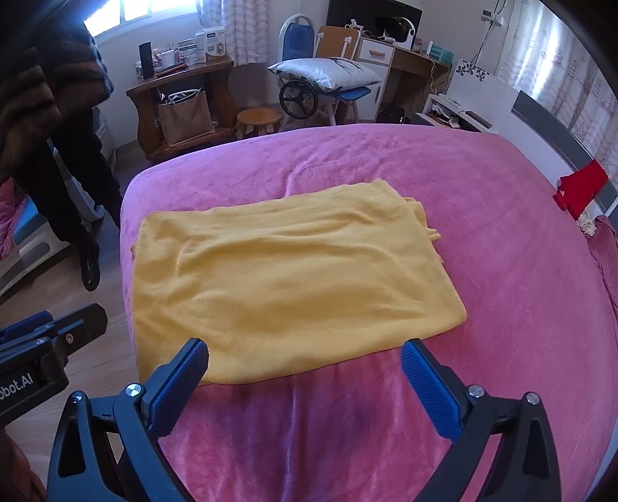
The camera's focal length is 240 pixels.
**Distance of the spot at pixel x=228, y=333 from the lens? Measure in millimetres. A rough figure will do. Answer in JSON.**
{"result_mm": 231}

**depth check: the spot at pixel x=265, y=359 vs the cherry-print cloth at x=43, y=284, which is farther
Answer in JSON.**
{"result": null}

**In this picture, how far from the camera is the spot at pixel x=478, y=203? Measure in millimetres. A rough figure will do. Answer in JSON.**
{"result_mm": 424}

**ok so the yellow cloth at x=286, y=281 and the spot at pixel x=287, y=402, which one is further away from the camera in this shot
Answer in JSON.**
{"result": "yellow cloth at x=286, y=281"}

